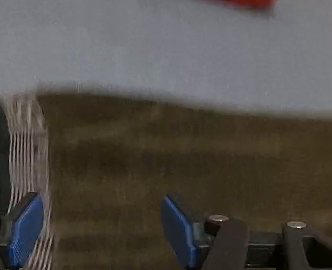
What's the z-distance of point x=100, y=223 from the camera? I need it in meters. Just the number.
0.262

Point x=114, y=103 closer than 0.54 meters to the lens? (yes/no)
Yes

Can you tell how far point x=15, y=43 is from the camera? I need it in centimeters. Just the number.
44.3

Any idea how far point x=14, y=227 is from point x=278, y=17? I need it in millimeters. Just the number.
843

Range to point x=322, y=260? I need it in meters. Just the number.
0.084

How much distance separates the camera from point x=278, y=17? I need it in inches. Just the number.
31.7

